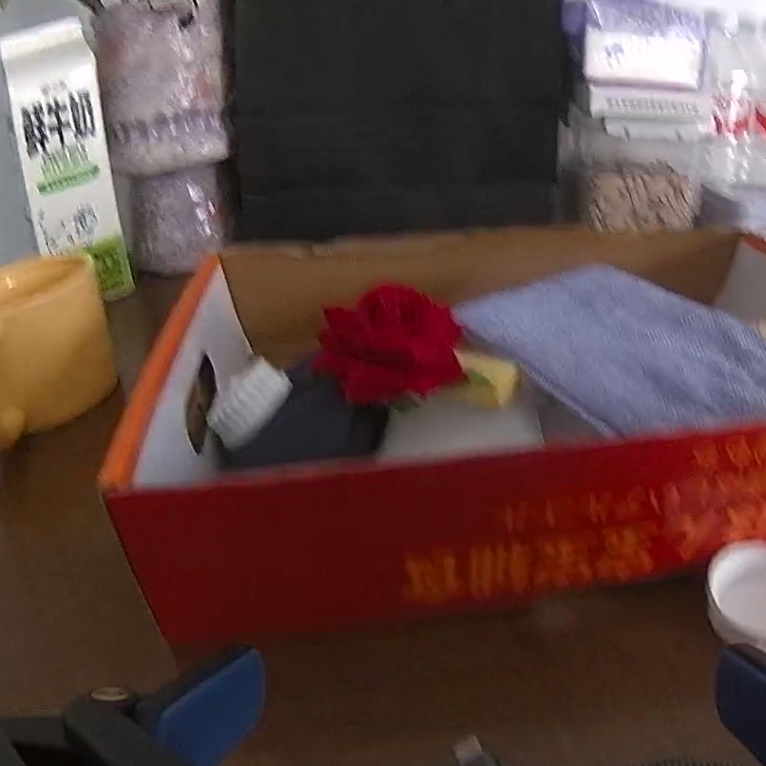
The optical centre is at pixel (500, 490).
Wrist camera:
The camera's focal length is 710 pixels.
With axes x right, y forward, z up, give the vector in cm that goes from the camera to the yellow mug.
(-24.8, 32.4, 6.0)

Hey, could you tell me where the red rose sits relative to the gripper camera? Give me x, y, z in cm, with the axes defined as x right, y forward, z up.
(-3.8, 25.7, 4.7)

